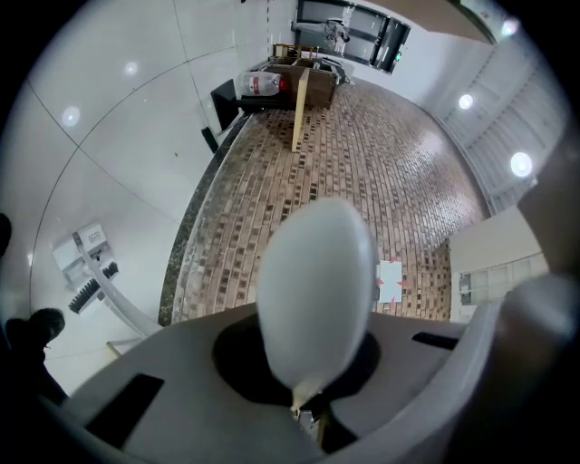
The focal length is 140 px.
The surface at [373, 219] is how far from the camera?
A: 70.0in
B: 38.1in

B

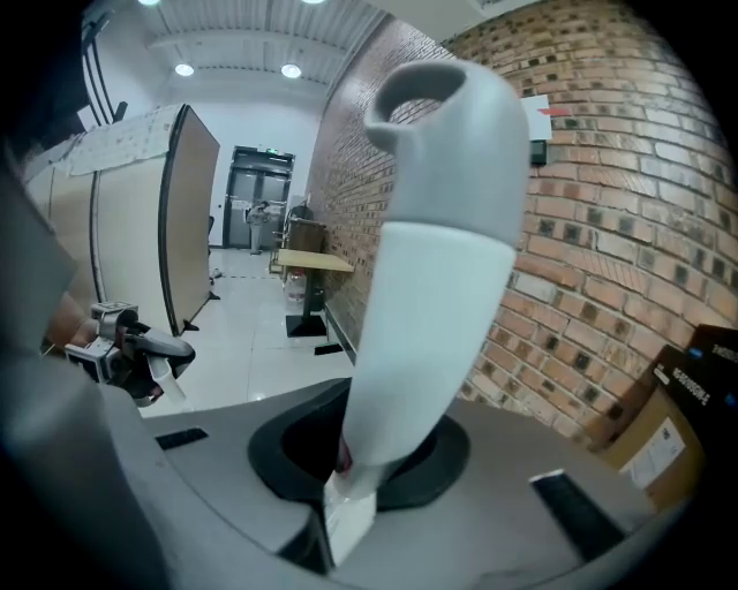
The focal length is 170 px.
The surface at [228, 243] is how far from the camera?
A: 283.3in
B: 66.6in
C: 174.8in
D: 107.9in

C

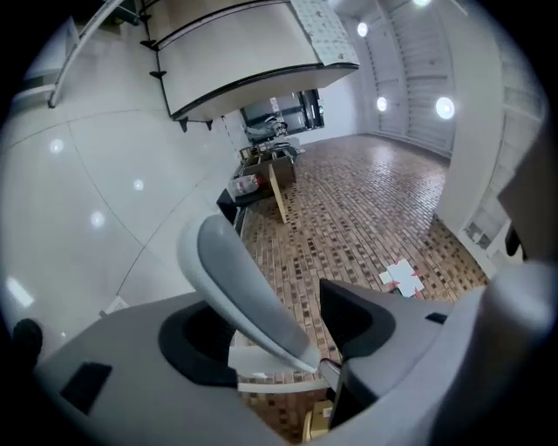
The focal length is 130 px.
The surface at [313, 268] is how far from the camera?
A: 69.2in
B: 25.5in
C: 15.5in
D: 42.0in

D

